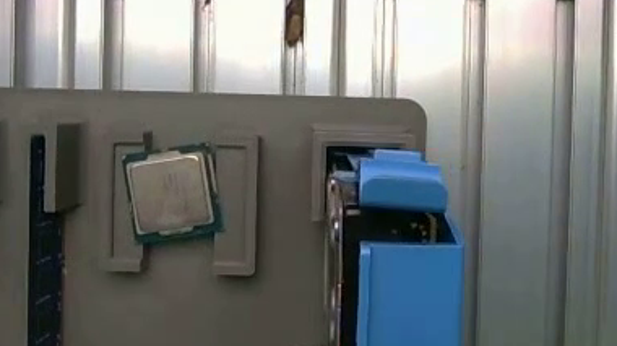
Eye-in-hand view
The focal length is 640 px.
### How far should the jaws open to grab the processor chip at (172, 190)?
Around 1.4 inches across.

